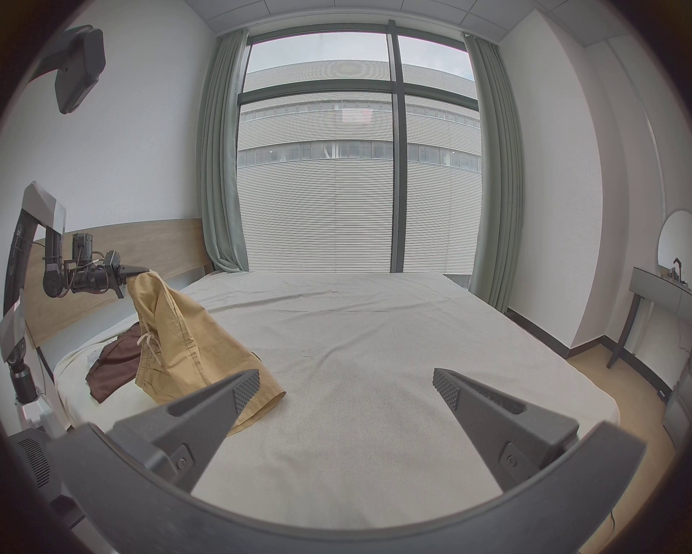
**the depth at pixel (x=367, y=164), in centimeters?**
137.1

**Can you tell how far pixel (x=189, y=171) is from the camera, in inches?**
43.3

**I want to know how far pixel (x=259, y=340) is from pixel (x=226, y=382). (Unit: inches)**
23.7

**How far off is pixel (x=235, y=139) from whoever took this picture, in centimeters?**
120.5

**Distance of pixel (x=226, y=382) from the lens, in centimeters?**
7.0

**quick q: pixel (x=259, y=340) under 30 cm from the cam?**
No.

